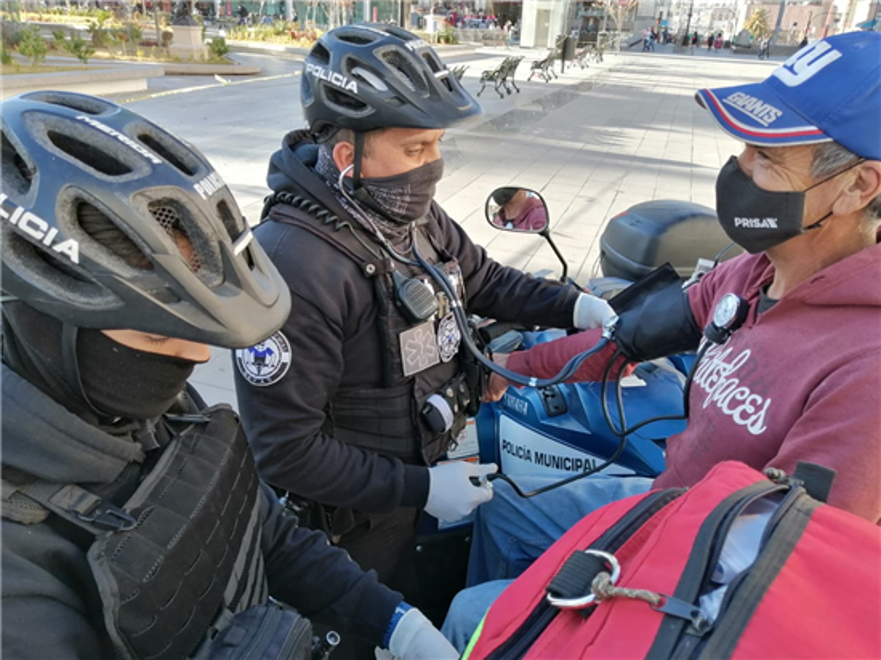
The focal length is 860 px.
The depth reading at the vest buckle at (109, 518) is 0.804 meters.
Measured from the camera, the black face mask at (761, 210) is 1.068 meters away.
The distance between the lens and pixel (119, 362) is 0.826 meters.
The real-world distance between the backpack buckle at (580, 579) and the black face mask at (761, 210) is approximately 0.561 meters.
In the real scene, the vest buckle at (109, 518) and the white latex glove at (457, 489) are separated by 0.524 meters, point to point.
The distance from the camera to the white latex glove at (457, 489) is 1.206 meters.
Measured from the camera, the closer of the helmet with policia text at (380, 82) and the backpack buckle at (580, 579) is the backpack buckle.
